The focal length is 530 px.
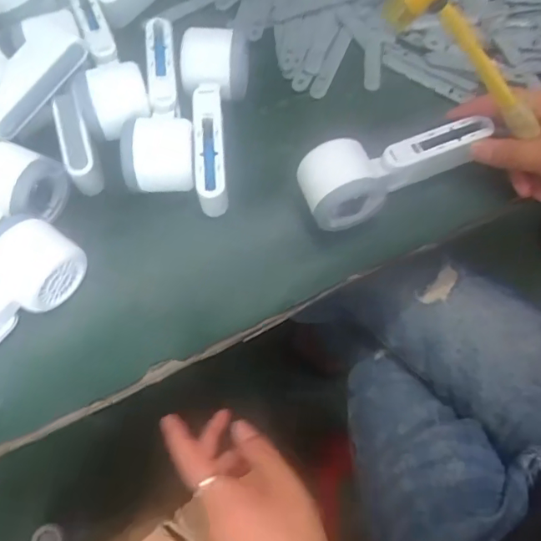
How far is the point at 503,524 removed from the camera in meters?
0.436

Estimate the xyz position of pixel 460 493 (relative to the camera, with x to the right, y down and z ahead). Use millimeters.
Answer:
(158, 185, 443)

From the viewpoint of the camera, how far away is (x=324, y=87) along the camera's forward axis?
50.3 cm

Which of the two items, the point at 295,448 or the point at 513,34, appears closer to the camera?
the point at 513,34

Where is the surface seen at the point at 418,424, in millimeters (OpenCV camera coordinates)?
(141, 147, 509)

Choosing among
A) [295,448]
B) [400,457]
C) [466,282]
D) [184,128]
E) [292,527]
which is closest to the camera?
[292,527]

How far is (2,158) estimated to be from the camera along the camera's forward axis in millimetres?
416

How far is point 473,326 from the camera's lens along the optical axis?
50.2 centimetres

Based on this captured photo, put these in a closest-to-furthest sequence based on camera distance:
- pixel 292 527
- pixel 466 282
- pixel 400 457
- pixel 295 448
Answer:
pixel 292 527 < pixel 400 457 < pixel 466 282 < pixel 295 448

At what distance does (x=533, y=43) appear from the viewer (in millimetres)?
514

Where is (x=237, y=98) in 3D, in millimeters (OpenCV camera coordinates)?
(-29, -153, 476)

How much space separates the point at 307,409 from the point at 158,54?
2.302ft

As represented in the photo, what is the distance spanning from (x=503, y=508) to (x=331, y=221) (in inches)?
10.80

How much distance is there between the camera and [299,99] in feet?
1.627

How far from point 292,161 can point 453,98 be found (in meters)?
0.167

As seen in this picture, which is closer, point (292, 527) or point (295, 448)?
point (292, 527)

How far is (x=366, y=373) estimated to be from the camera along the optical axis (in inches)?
22.76

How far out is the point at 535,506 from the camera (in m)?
0.441

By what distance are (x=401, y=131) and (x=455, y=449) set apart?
29.6cm

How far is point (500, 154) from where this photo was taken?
1.414 ft

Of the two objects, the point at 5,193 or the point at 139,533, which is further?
the point at 139,533

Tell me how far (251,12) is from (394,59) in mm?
146

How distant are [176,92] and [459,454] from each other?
391mm
